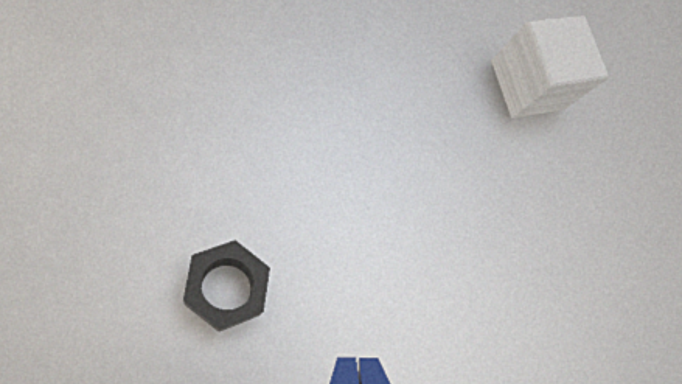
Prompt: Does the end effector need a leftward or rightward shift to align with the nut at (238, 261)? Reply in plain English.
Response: Left, judging by the image.

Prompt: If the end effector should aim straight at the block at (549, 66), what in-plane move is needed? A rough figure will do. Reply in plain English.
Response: About 99 mm to the right and 65 mm up.

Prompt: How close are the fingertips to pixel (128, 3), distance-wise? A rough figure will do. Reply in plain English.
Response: Estimated at 210 mm.

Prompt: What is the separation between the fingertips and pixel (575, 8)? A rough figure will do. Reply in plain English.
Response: 285 mm, roughly.

